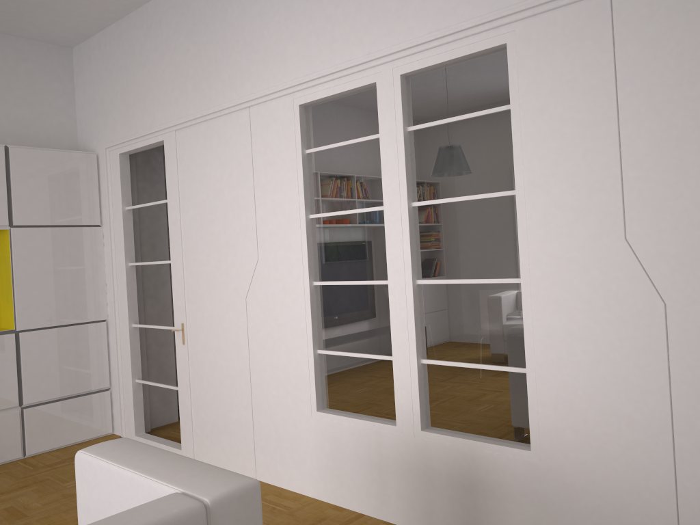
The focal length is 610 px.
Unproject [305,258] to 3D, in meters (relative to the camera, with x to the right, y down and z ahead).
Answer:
(-0.27, 0.05, 3.65)

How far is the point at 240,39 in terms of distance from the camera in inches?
157

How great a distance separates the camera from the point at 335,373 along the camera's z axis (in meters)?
3.58

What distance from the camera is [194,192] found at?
173 inches

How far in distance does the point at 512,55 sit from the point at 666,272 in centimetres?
114

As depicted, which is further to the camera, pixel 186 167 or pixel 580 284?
pixel 186 167

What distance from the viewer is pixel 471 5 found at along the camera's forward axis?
9.32ft

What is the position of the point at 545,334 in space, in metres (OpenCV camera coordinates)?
(0.86, 0.37, 2.65)

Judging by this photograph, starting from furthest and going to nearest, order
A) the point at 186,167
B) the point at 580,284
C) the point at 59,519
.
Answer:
the point at 186,167 → the point at 59,519 → the point at 580,284

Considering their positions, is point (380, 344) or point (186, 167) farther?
point (186, 167)

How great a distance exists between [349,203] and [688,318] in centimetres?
181

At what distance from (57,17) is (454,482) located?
4.58 meters

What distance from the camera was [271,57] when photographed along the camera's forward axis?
12.4 ft

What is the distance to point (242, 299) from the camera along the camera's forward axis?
13.3 feet

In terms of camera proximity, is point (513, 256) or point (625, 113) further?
point (513, 256)

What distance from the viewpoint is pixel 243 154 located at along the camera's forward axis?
4.00 meters

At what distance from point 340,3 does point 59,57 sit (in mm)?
3364

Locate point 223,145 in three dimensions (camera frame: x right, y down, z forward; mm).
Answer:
(-860, -713, 4133)

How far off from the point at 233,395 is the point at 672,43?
3279 millimetres

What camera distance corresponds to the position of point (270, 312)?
3.88 metres

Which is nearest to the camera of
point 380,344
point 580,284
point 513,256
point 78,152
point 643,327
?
point 643,327

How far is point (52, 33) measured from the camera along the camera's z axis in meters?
5.20

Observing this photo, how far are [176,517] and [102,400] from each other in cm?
418
